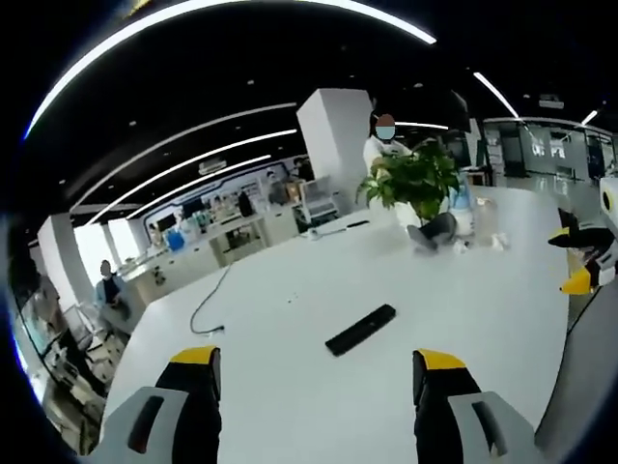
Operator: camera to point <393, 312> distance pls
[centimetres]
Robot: About 37.1 centimetres.
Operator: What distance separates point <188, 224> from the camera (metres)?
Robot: About 2.776 metres.
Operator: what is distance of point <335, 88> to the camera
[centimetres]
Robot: About 265.2 centimetres.
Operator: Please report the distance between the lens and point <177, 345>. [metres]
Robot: About 0.440 metres.
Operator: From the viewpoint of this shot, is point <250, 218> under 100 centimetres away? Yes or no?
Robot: No.
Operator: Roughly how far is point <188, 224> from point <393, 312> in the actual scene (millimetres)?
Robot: About 3336 millimetres.
